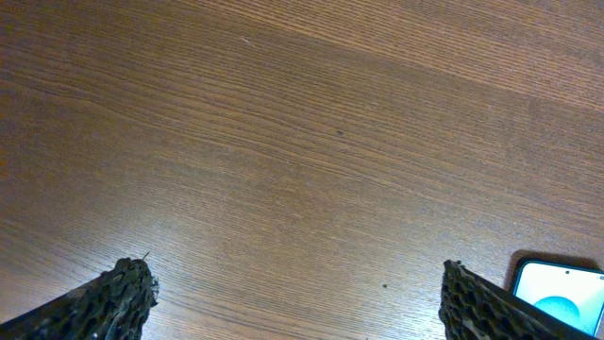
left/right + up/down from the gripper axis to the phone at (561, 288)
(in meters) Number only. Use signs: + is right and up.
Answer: 0.227, -0.138
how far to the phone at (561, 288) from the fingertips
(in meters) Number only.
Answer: 0.294
